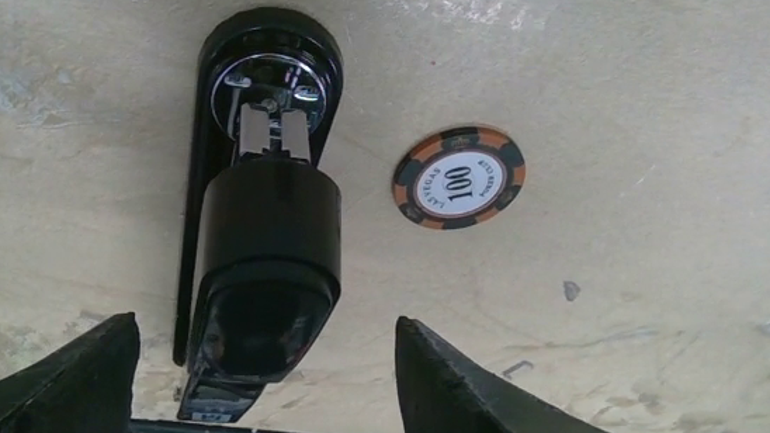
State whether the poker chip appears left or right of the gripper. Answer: Right
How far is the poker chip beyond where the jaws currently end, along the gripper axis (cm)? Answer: Around 5.2 centimetres
